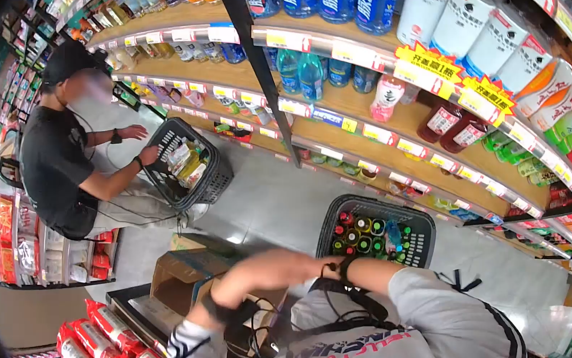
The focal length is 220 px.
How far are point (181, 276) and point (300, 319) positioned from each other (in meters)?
0.483

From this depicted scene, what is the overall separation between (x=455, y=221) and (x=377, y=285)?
47.62 inches

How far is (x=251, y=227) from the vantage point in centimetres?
142.4

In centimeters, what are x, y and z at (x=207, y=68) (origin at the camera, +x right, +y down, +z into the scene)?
(-31.4, -43.3, 75.3)

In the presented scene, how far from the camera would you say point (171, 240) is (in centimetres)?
123.3

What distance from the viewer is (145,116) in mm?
1773

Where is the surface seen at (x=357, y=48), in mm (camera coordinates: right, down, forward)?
(126, -237, 337)

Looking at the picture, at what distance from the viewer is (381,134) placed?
595 millimetres

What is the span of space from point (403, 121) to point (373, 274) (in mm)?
451

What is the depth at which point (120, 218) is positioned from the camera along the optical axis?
0.946 m

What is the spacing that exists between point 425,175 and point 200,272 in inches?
40.00

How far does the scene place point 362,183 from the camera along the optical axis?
1.240m

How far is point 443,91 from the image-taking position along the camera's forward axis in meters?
0.310

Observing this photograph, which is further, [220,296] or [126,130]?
[126,130]

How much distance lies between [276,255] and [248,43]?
0.433 meters

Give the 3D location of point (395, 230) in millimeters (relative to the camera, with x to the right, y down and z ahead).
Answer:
(553, 264, 1009)

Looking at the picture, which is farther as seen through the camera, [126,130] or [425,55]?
[126,130]

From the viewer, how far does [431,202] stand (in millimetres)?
1120

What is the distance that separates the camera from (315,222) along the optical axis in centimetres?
135.7

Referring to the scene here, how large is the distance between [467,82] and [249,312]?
904mm
